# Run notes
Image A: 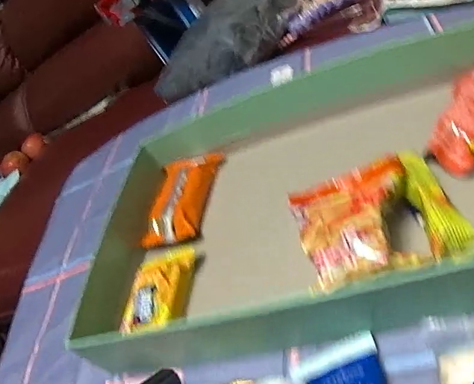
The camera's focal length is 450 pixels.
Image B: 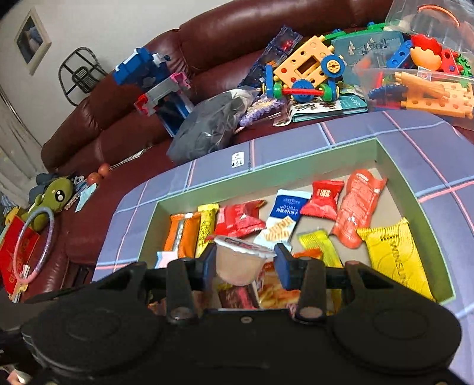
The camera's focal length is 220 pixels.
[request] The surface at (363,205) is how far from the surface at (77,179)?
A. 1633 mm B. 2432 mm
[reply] A
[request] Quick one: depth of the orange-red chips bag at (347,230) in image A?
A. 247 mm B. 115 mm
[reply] A
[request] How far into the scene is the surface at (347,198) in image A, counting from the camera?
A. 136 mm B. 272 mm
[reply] B
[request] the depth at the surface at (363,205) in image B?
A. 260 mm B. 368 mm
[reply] A
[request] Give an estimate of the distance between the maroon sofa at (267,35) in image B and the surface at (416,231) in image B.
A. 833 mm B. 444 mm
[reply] A
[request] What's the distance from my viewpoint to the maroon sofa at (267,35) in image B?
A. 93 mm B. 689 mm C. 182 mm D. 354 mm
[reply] B
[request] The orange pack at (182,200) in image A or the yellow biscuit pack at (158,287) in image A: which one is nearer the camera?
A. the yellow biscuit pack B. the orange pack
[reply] A
